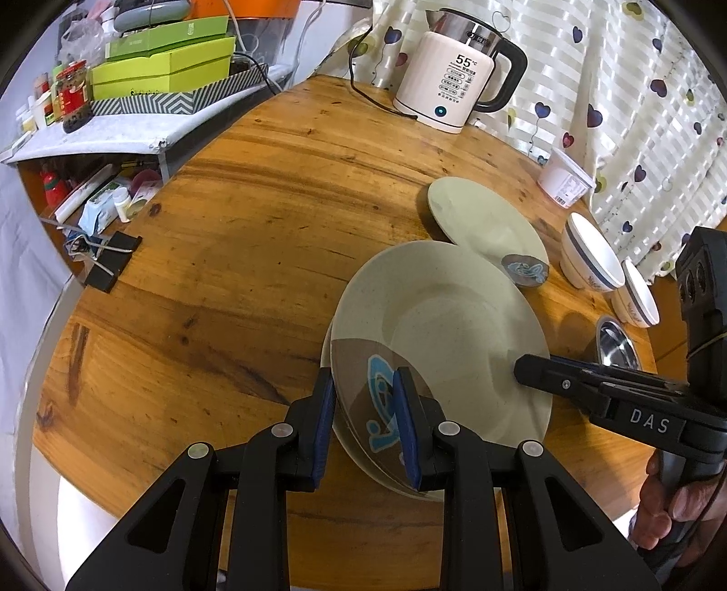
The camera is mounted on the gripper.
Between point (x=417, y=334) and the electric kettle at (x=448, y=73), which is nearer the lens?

point (x=417, y=334)

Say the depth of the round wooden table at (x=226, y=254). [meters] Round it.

approx. 0.17 m

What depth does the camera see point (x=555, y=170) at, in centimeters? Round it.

approx. 39 cm

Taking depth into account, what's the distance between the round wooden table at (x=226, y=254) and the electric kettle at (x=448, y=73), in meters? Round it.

approx. 0.44 m

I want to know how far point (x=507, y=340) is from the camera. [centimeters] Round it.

approx. 17 cm

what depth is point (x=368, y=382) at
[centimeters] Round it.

approx. 12 cm

